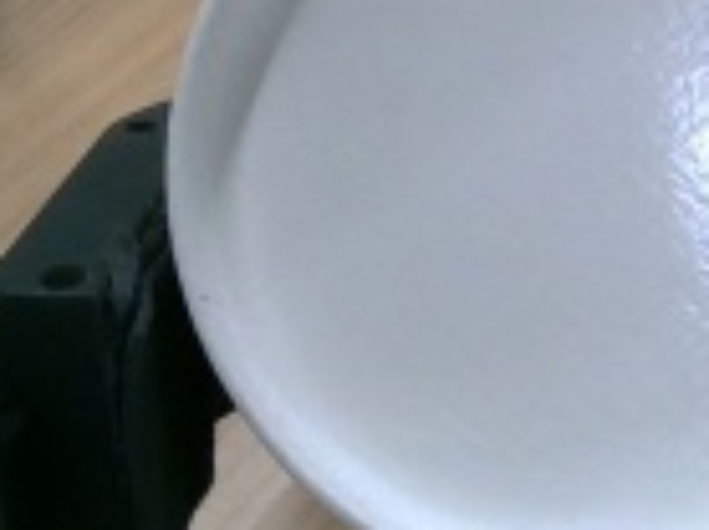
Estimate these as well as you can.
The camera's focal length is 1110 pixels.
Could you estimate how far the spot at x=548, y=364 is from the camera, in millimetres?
That's 79 mm.
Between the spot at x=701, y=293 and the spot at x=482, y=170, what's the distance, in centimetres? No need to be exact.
~2 cm
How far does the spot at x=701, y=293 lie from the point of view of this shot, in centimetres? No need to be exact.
Around 8 cm.
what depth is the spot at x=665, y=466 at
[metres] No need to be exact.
Looks like 0.08 m.
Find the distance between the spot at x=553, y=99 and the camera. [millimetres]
Looks like 79 mm.
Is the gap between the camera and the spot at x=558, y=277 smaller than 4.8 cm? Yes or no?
No.
